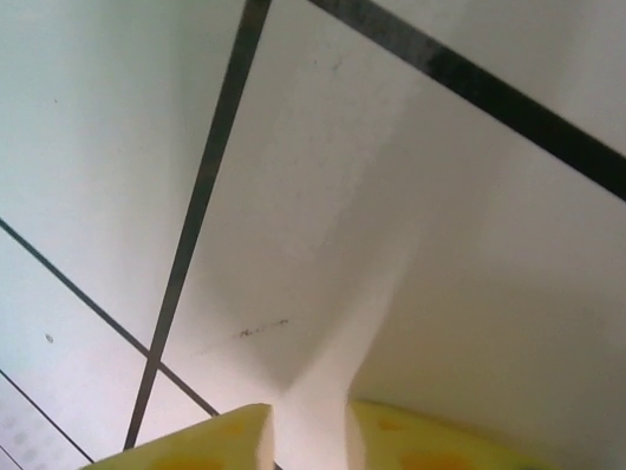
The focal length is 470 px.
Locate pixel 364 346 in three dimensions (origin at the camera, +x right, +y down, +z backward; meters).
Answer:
(0.009, 0.020, -0.083)

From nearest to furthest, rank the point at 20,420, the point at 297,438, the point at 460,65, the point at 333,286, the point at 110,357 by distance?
the point at 460,65, the point at 333,286, the point at 297,438, the point at 110,357, the point at 20,420

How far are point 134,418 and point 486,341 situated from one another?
0.399 feet

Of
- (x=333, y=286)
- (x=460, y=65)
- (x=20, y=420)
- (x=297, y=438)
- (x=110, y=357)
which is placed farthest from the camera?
(x=20, y=420)

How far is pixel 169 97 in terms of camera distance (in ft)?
0.27

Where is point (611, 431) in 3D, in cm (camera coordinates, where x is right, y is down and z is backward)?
(4.2, 2.8, -6.6)

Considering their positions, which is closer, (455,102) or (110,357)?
(455,102)

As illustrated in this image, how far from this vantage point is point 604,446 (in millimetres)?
67

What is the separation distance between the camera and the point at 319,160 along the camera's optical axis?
7.2 cm

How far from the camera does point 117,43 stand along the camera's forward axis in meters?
0.08

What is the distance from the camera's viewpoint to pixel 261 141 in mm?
76

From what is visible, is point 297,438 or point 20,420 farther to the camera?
point 20,420

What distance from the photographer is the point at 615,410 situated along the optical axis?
0.211 ft

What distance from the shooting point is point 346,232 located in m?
0.07

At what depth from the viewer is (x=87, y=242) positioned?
115 mm

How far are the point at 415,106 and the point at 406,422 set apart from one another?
0.169ft

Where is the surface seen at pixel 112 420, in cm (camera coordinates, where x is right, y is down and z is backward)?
(-7.0, 6.5, -15.7)

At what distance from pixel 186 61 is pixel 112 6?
1.7 centimetres

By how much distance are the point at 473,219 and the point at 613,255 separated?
0.055ft

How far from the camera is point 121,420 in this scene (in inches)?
6.03

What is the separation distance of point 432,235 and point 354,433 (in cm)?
3.8

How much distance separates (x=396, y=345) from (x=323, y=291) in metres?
0.02

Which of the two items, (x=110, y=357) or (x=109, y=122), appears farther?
(x=110, y=357)
